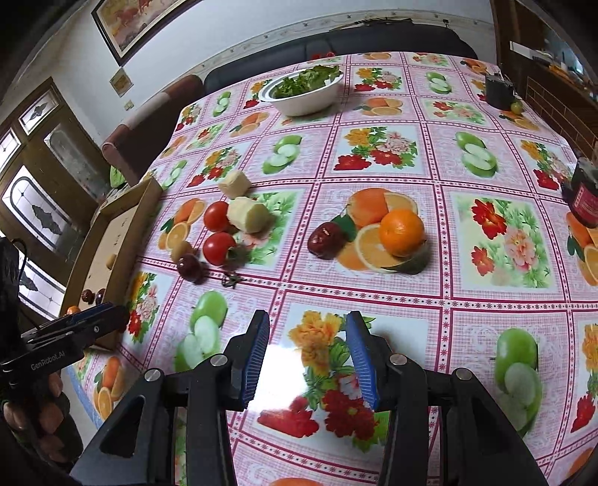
the wrinkled red date at (327, 240) width across	2.5 cm
deeper of the wrinkled red date at (327, 240) and the orange at (401, 227)	the wrinkled red date
